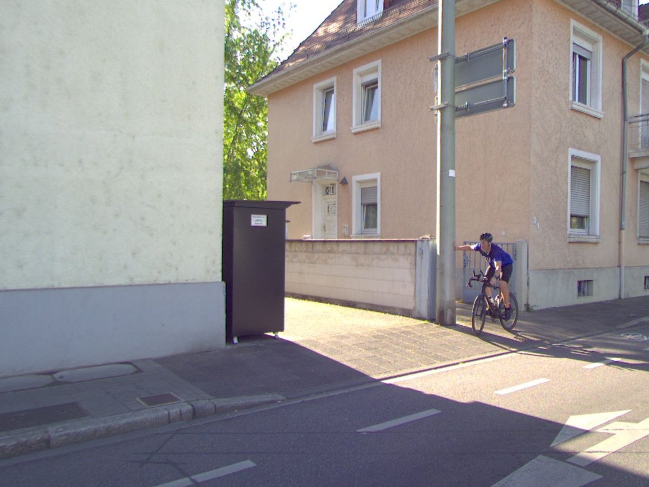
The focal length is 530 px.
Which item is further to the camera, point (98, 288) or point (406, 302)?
point (406, 302)

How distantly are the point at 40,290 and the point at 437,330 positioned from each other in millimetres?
5805

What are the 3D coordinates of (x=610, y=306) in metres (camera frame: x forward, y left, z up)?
(12.25, -6.82, -1.45)

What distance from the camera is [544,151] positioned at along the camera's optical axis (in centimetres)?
1215

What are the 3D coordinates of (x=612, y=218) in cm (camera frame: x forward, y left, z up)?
(1429, -802, 66)

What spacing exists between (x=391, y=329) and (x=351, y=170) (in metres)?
9.08

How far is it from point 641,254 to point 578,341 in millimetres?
8842

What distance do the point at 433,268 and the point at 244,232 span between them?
156 inches

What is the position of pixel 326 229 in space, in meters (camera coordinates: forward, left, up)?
(18.67, -0.09, 0.49)

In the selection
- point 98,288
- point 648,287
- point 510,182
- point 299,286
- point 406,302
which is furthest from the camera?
point 648,287

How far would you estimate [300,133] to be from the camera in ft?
63.4

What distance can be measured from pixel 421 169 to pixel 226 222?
8185mm

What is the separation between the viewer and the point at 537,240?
1204 centimetres

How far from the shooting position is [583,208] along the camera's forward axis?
13651 millimetres

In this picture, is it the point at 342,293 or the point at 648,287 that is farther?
the point at 648,287

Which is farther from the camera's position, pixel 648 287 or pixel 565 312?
pixel 648 287

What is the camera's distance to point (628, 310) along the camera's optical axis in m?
11.6

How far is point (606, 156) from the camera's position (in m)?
14.0

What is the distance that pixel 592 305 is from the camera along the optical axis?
491 inches

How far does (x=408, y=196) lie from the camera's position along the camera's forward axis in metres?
15.0

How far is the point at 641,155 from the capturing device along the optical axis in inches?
594

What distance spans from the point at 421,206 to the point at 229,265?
810 cm

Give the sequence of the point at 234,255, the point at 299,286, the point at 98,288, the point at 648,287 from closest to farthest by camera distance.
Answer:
the point at 98,288, the point at 234,255, the point at 299,286, the point at 648,287
